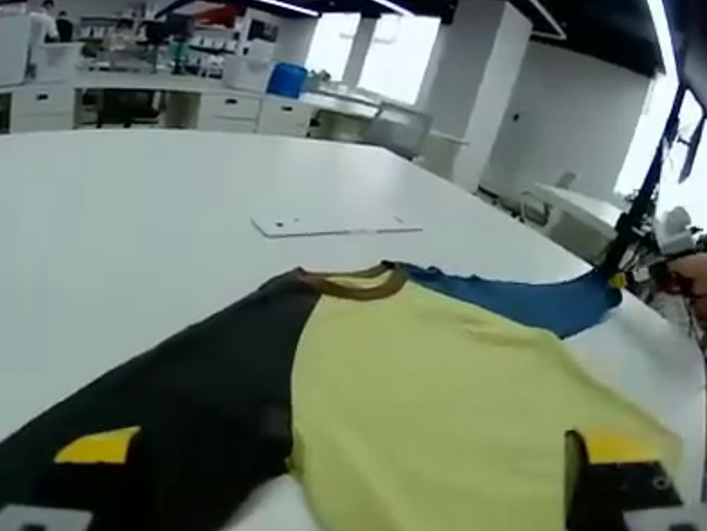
the black sleeve at [205, 427]/the garment at [454, 449] closer to camera	The black sleeve.
the blue sleeve at [515, 296] distance to camera	0.500 metres.
pixel [170, 197] z distance from camera	0.488 metres.
which nearer the flat white template sheet at [337, 227] or the white table at [29, 249]	The white table.
pixel [268, 141] distance from viewpoint	0.948 metres.
